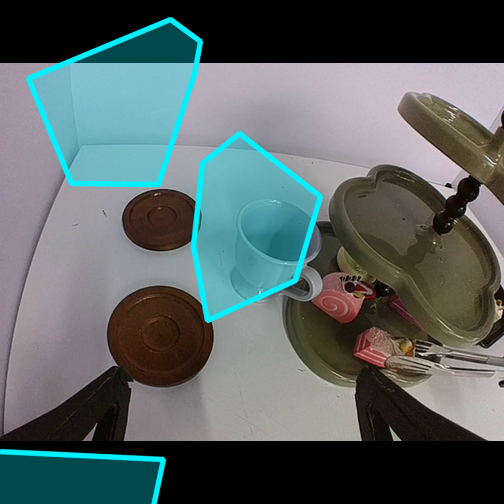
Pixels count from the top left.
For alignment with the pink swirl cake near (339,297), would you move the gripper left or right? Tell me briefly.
Right for the pink swirl cake near (339,297).

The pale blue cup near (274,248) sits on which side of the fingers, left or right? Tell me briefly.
Right, judging by the image.

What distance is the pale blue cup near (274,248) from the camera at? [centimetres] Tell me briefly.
Estimated at 31.6 centimetres.

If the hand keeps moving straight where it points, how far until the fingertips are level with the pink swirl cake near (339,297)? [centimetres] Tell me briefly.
Still 17.3 centimetres.

